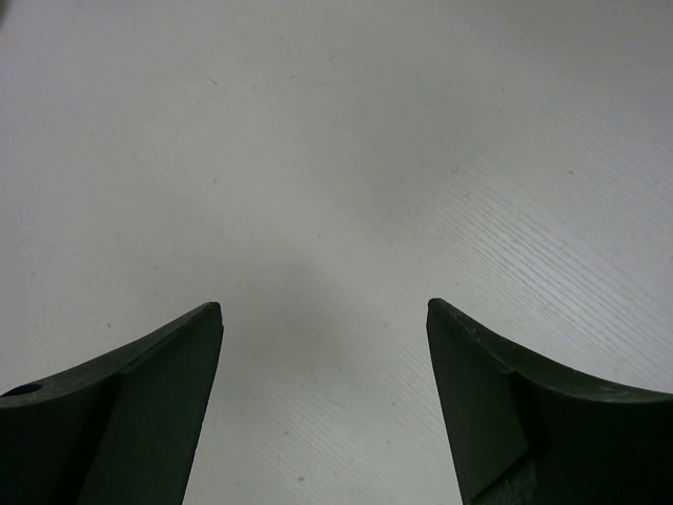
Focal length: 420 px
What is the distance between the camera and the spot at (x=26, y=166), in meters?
around 0.358 m
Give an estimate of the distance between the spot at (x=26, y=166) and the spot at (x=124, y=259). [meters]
around 0.127 m
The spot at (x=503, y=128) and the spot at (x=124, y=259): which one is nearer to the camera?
the spot at (x=503, y=128)
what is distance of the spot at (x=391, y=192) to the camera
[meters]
around 0.303 m
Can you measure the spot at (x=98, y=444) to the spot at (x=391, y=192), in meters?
around 0.257 m
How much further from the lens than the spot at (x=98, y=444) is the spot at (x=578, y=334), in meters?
around 0.204 m
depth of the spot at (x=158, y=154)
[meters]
around 0.337 m
